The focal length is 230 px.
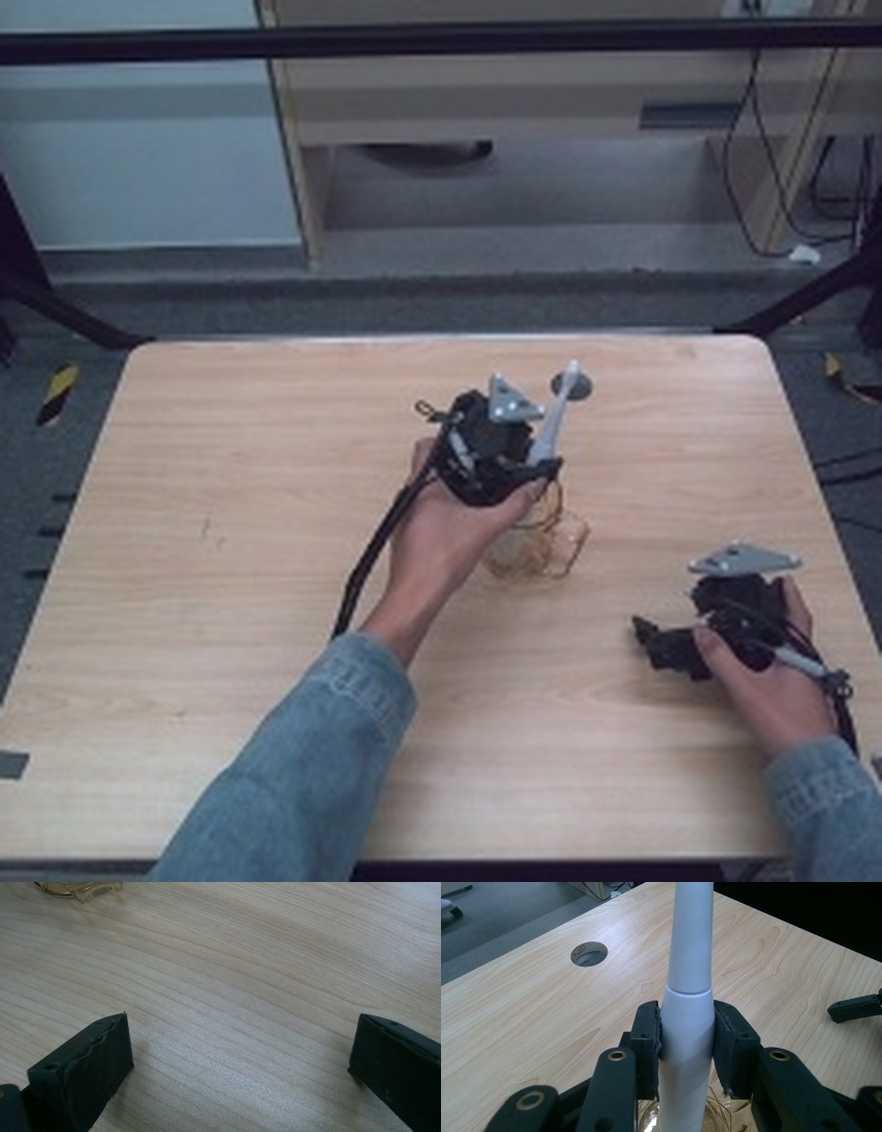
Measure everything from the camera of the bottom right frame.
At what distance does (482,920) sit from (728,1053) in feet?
5.74

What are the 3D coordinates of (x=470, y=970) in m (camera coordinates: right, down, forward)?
(-0.944, -0.183, 1.105)

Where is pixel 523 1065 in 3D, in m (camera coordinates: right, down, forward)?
(-0.132, 0.056, 0.214)

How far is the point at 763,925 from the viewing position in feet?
1.11

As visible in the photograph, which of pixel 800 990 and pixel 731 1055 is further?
pixel 800 990

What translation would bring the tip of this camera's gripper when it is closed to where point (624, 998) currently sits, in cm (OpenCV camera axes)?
(-5.2, -1.8, 14.7)

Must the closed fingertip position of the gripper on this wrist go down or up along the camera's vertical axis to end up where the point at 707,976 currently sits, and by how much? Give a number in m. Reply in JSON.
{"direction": "up", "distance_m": 0.019}

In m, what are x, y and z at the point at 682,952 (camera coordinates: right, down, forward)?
(0.008, -0.020, 0.081)

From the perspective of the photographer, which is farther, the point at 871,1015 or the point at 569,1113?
the point at 871,1015

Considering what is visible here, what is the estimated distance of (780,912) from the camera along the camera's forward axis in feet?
3.60

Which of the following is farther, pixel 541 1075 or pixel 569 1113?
pixel 541 1075

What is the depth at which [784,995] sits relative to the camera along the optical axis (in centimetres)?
26.2

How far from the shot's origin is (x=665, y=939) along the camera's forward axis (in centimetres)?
32.0

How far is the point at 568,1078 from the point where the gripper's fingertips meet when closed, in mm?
146

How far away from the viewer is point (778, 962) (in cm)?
29.3

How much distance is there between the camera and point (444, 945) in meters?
1.21

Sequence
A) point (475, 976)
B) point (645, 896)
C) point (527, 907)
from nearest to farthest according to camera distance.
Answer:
point (475, 976) < point (645, 896) < point (527, 907)

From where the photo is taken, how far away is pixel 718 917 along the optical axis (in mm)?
350

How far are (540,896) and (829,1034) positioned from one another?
1784 mm

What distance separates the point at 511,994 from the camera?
26.4 cm

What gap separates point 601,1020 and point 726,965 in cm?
17.0

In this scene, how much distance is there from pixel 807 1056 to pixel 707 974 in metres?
0.19

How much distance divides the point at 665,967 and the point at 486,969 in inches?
9.05

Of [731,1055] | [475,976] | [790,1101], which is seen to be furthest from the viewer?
[475,976]

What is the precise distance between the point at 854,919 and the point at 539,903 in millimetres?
1694

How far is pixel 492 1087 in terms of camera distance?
0.665 feet

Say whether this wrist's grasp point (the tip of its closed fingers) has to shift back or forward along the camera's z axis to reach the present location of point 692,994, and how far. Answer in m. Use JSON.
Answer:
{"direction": "back", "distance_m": 0.028}
